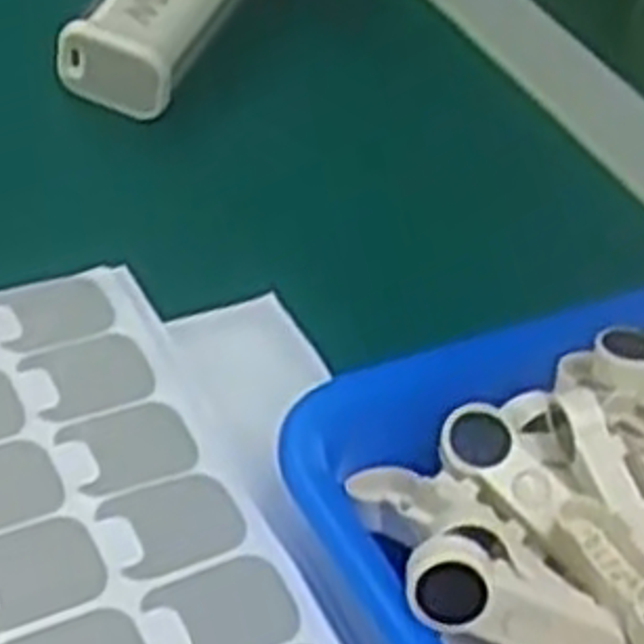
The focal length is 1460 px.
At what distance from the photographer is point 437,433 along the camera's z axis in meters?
0.386

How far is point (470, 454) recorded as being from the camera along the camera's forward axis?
1.222 ft

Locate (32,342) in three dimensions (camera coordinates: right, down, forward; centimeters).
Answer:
(-7.9, 0.6, 39.7)

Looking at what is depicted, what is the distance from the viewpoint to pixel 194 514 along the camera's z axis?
1.196 feet

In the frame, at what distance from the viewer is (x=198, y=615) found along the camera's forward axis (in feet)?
1.133

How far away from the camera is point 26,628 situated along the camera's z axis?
1.103ft

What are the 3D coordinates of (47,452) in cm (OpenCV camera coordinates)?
(-7.0, 3.3, 37.1)

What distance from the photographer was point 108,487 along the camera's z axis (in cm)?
36.6

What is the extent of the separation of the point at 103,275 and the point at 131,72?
82 millimetres

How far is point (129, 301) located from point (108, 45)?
9.5cm

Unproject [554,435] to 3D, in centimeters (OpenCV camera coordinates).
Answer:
(6.1, 2.9, 38.9)

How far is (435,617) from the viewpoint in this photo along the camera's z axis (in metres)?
0.327

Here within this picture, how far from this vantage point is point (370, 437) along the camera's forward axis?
0.380m

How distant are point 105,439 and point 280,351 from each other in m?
0.059

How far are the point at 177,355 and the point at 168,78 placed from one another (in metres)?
0.109

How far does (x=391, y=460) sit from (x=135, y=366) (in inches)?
2.91

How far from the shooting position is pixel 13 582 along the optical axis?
0.345 m

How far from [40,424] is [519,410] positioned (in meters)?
0.125
